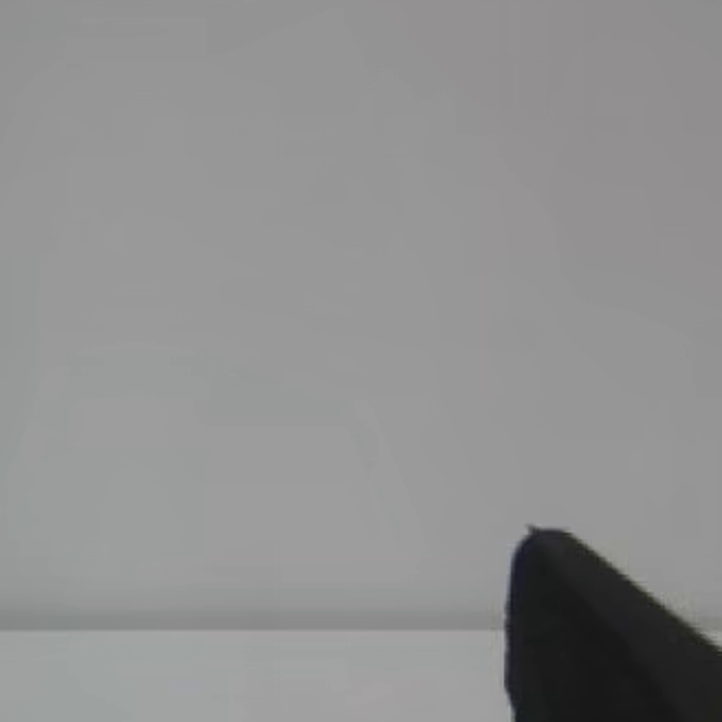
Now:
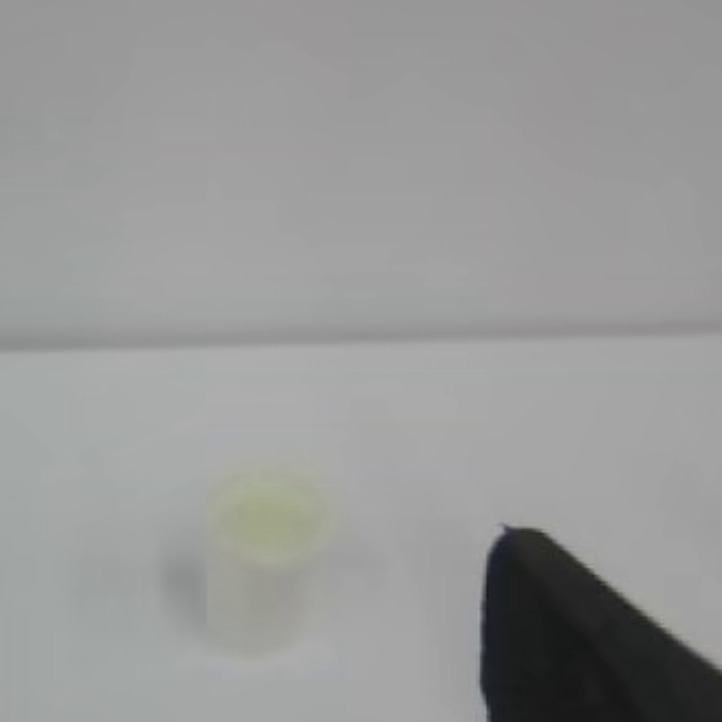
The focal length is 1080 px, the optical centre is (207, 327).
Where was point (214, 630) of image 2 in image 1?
out of view
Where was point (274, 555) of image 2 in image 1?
out of view
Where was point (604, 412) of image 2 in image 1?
out of view
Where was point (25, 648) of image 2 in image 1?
out of view
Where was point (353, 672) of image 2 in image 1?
out of view
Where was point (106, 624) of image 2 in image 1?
out of view
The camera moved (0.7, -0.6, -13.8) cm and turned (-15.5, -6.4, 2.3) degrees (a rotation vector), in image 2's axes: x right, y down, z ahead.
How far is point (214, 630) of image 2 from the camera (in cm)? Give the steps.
Same point in image 1: out of view, so can't triangulate
Depth ≈ 56.8 cm
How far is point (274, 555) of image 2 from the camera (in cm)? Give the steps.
Same point in image 1: out of view, so can't triangulate
Depth ≈ 52.8 cm
